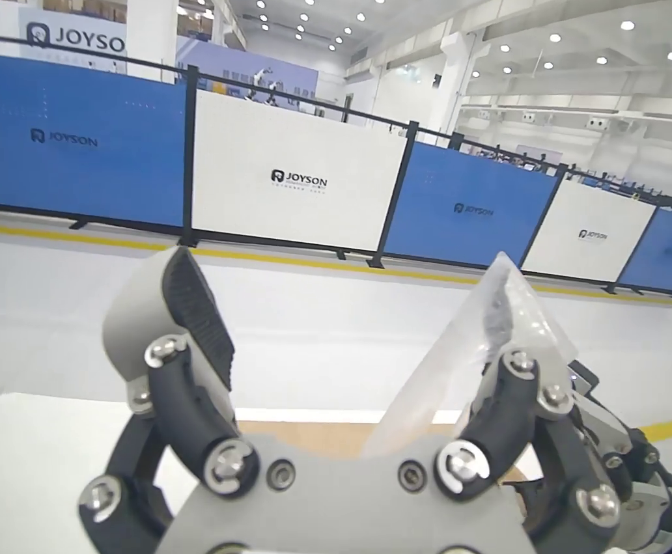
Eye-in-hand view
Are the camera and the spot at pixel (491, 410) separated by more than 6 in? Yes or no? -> No
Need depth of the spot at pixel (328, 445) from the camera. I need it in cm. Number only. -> 31.9
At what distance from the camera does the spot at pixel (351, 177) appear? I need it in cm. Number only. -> 230.5
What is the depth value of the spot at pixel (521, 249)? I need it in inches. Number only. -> 113.9
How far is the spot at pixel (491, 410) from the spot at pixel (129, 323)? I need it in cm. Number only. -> 9.4
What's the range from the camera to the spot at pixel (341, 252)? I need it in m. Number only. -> 2.706
